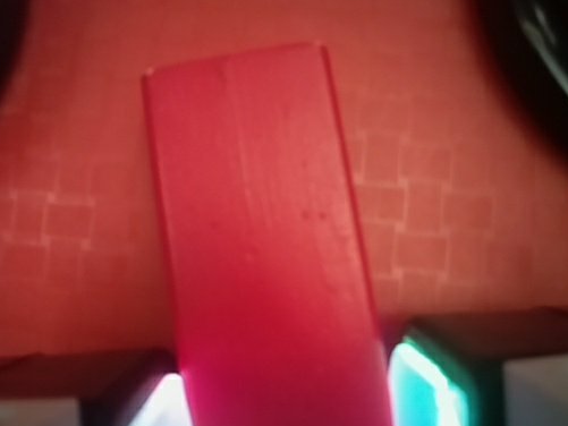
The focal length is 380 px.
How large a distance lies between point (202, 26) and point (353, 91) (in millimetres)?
32

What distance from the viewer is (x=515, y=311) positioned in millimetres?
60

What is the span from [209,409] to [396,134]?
0.057 metres

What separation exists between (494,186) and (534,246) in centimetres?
1.4

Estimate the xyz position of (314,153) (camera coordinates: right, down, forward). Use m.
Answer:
(0.004, -0.009, 0.054)

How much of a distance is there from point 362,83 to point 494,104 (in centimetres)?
2.6

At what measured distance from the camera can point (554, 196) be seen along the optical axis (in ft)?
0.226

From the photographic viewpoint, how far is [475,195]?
0.069 metres

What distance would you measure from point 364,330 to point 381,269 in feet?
0.059

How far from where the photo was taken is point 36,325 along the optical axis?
0.214 ft

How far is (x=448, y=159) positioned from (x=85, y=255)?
6.9cm

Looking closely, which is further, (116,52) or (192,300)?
(116,52)

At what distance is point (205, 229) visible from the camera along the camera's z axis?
53mm

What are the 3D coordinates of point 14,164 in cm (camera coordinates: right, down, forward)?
(-5.1, -0.9, 6.9)

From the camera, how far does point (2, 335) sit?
6.5 centimetres

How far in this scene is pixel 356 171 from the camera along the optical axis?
0.228ft

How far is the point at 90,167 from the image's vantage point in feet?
0.228

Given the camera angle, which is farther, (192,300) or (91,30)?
(91,30)

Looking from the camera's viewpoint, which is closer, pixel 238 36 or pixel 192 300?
pixel 192 300

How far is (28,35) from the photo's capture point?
0.073m

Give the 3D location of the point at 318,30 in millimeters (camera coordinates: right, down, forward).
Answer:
(7, -35, 74)
